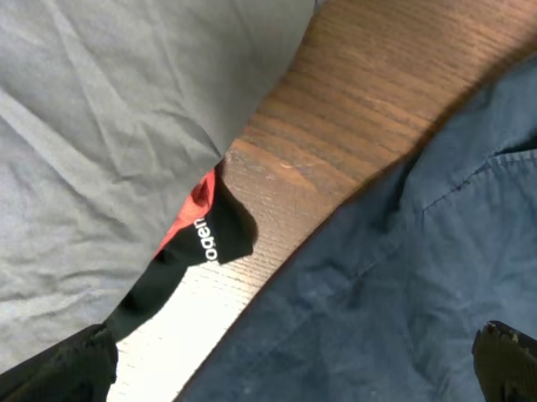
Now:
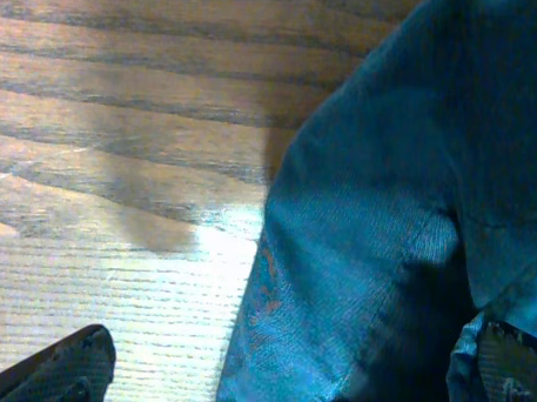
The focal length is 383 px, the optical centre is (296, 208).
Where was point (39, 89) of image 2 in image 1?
[360, 135]
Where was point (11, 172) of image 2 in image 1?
[329, 163]
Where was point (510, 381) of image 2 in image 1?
on the gripper
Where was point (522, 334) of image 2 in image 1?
on the gripper
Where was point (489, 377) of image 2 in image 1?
on the gripper
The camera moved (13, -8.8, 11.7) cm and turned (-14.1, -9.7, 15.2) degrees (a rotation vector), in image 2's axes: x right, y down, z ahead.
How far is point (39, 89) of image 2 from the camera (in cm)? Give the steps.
In image 1: (360, 135)
Lens distortion: small
Corrected for the turn = (360, 135) rotated by (14.1, 9.7, -15.2) degrees = (400, 0)
Parallax in x = 400 - 39 = 361 px
Pixels from centre = 400 - 296 = 104 px
Depth = (focal length · move right - pixels from centre · move ahead) / parallax = (383 · 13 - 104 · 11.7) / 361 = (4979 - 1216.8) / 361 = 3762.2 / 361 = 10.4 cm
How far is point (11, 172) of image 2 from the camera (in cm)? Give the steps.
In image 1: (329, 163)
Lens distortion: small
Corrected for the turn = (329, 163) rotated by (14.1, 9.7, -15.2) degrees = (372, 44)
Parallax in x = 372 - 11 = 361 px
Pixels from centre = 372 - 296 = 76 px
Depth = (focal length · move right - pixels from centre · move ahead) / parallax = (383 · 13 - 76 · 11.7) / 361 = (4979 - 889.2) / 361 = 4089.8 / 361 = 11.3 cm
